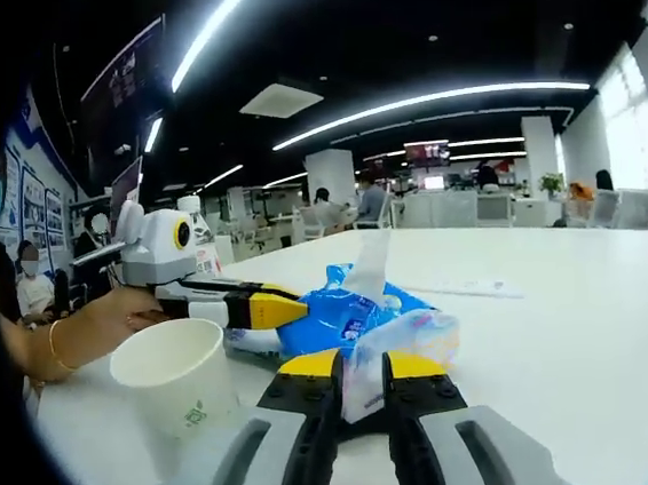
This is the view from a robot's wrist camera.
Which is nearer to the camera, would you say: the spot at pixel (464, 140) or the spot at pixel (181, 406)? spot at pixel (181, 406)
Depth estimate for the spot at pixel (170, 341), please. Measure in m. 0.12
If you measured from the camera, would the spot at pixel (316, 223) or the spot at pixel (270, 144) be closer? spot at pixel (316, 223)
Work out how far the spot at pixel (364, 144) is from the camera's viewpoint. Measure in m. 5.04
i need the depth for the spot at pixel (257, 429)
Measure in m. 0.05
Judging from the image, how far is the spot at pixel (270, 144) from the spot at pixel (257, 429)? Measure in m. 5.38
